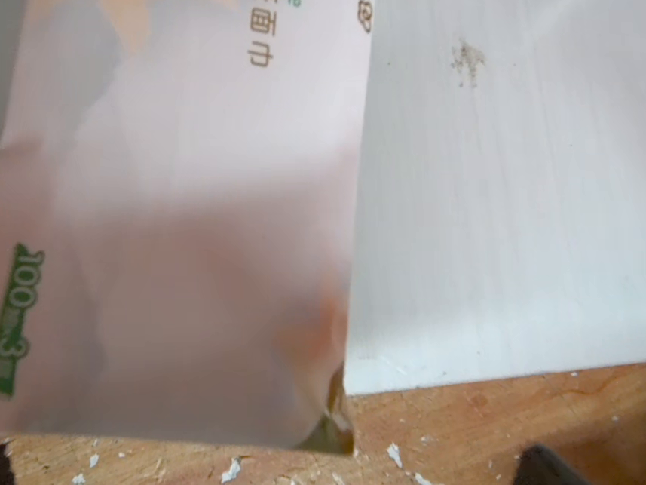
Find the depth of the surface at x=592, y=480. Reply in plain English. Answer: The range from the camera to the surface at x=592, y=480 is 27.1 cm.
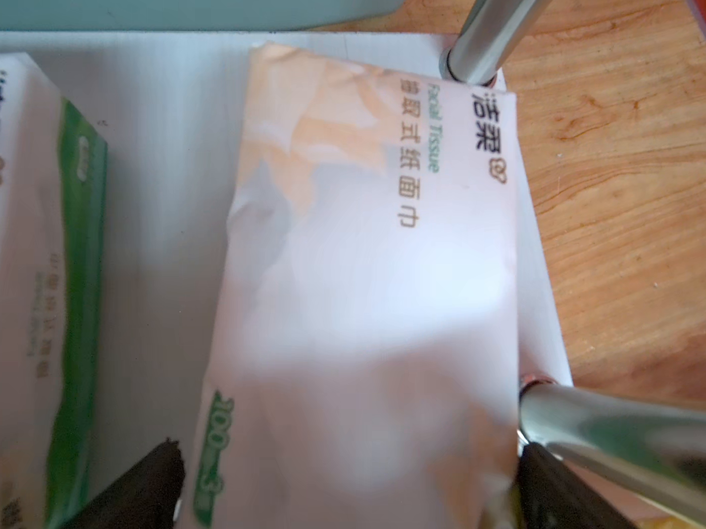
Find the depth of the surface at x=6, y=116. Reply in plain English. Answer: The range from the camera to the surface at x=6, y=116 is 8.7 cm.
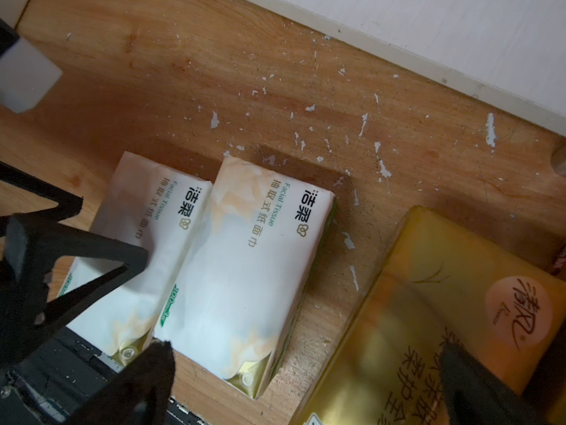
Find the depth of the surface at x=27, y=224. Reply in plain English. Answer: The range from the camera to the surface at x=27, y=224 is 14.0 cm.
